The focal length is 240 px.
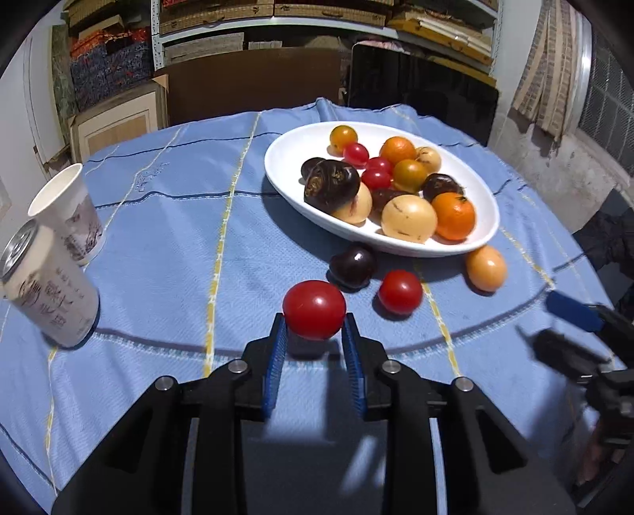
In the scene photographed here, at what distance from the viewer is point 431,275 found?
0.183 meters

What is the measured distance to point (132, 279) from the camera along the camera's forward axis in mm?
161

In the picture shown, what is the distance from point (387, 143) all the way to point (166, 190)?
10.30 inches

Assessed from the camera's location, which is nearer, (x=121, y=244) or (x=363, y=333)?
(x=363, y=333)

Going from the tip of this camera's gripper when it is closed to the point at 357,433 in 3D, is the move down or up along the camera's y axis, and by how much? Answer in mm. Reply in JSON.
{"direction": "down", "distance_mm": 60}

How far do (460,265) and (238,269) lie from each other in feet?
0.622

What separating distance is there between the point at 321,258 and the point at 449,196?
12.5cm

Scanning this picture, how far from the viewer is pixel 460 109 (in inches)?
44.15

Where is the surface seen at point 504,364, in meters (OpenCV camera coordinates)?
(0.147, 0.079, 0.131)

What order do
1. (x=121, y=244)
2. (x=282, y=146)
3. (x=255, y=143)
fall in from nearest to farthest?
(x=121, y=244), (x=282, y=146), (x=255, y=143)

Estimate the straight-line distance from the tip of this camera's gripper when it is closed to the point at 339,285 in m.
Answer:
0.049

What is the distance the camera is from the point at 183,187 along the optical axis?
0.245 meters

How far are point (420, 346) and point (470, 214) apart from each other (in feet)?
0.393

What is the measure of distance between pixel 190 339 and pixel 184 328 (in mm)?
10

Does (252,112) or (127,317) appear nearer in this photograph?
(127,317)

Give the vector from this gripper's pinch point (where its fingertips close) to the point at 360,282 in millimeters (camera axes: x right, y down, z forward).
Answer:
(32, -20, 32)

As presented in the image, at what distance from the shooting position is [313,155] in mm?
278

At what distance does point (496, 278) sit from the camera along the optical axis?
0.523 feet

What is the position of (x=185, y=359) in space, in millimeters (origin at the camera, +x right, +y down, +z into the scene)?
(-80, 62, 129)

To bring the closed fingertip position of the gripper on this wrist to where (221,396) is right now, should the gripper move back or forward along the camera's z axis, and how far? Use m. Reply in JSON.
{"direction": "back", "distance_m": 0.069}

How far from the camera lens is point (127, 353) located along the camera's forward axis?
0.123m

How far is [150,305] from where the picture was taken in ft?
0.490

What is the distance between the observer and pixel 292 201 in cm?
17.5

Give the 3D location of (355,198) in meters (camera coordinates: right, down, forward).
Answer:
(0.032, -0.048, 0.181)

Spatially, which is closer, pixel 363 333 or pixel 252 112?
pixel 363 333

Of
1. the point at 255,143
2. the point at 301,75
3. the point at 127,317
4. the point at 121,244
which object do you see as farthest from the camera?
the point at 301,75

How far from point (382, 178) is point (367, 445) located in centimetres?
21.6
